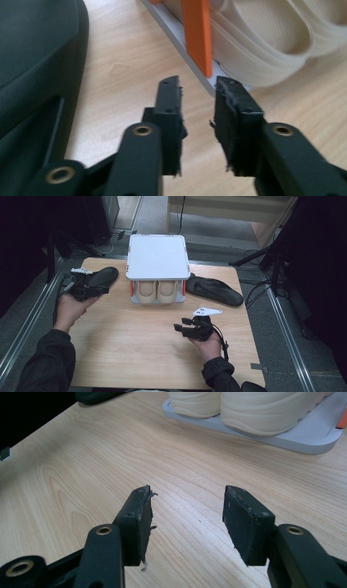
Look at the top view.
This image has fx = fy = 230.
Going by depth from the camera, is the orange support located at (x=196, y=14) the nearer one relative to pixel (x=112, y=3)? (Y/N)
Y
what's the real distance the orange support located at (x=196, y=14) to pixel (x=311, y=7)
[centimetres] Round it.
My estimate is 13 centimetres.
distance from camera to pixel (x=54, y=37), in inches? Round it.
I'd estimate 7 inches.
